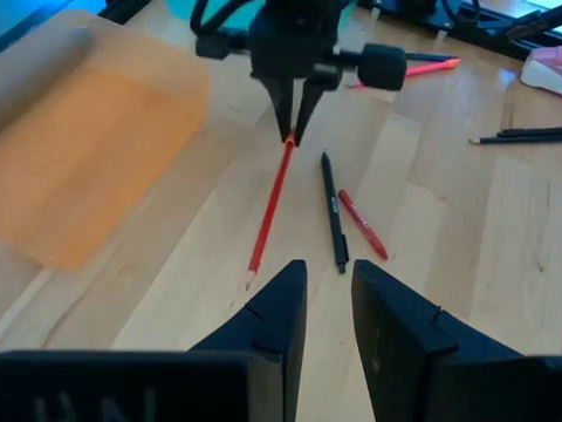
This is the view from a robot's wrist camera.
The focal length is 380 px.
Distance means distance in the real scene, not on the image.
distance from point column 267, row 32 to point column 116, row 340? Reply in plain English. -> Estimated: 27.2 cm.
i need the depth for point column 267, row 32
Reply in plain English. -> It's roughly 26.8 cm from the lens.
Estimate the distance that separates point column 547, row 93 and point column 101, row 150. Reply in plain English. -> roughly 60.0 cm
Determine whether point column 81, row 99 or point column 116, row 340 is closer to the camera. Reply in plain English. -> The closer one is point column 116, row 340.
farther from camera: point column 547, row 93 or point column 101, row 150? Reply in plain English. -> It would be point column 547, row 93.
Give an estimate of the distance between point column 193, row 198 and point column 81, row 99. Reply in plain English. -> Looks like 19.7 cm.
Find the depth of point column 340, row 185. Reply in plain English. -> About 41.9 cm from the camera.
